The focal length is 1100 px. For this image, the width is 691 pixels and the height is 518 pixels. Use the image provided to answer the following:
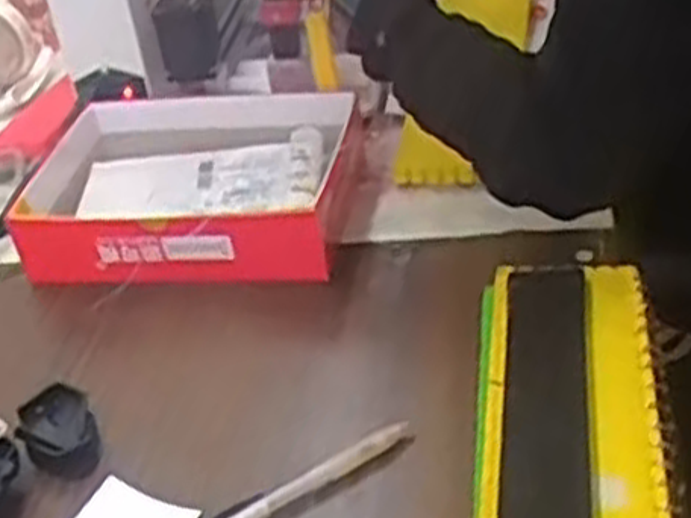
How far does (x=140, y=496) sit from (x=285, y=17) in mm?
399

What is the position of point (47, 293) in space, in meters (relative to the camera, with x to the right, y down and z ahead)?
(-0.197, 0.023, 0.724)

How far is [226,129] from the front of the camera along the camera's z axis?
2.661ft

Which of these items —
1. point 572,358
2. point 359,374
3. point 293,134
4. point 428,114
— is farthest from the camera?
point 293,134

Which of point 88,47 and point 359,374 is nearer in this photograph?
point 359,374

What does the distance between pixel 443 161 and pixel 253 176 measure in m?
0.129

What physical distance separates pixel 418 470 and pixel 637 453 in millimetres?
110

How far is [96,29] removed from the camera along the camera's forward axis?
83.9 centimetres

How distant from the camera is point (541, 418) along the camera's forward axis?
50.7cm

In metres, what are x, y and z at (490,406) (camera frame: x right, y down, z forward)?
(0.072, 0.073, 0.551)

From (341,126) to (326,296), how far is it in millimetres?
153

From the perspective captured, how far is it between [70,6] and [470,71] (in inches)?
13.85

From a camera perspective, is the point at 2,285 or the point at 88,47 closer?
the point at 2,285

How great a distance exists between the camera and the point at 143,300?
2.244ft

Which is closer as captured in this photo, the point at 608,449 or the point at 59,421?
the point at 608,449

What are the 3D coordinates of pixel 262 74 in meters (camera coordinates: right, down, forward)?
(-0.064, -0.142, 0.848)

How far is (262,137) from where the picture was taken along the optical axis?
80.9 centimetres

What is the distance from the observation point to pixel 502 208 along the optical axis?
2.223 feet

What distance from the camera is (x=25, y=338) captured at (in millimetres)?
699

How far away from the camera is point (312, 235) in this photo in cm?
66.9

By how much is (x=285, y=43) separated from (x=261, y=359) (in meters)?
0.286

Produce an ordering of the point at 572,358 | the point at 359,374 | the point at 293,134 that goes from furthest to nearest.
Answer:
the point at 293,134
the point at 359,374
the point at 572,358

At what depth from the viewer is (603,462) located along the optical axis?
0.496m
